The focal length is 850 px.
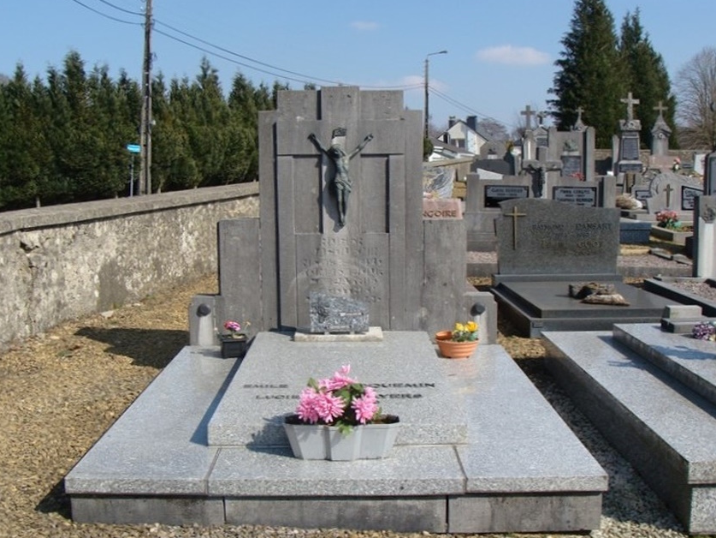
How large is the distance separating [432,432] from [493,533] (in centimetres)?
70

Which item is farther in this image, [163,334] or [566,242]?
[566,242]

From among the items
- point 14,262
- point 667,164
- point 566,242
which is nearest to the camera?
point 14,262

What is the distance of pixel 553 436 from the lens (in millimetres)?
5106

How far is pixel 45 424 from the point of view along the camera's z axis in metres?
6.13

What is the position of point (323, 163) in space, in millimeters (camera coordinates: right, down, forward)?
(-303, -934, 7477)

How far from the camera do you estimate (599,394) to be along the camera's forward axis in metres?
6.12

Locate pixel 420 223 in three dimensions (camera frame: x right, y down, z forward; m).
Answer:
(0.55, -0.41, 7.51)

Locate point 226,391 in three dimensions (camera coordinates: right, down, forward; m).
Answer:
(-0.88, 0.82, 5.64)

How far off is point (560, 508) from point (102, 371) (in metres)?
4.65

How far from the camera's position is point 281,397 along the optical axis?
5354 mm

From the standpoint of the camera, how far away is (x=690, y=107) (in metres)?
60.2

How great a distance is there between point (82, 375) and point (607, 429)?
447cm

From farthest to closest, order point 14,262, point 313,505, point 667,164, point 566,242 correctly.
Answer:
point 667,164
point 566,242
point 14,262
point 313,505

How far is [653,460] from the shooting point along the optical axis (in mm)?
5114

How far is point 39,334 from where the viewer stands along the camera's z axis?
880 cm

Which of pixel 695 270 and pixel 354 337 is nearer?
pixel 354 337

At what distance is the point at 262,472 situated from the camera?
4527 millimetres

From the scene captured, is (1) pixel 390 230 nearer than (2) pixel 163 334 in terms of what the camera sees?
Yes

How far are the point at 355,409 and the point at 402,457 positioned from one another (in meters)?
0.40

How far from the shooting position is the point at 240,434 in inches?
193

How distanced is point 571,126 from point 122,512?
4839 cm

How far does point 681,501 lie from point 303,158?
4.26 m
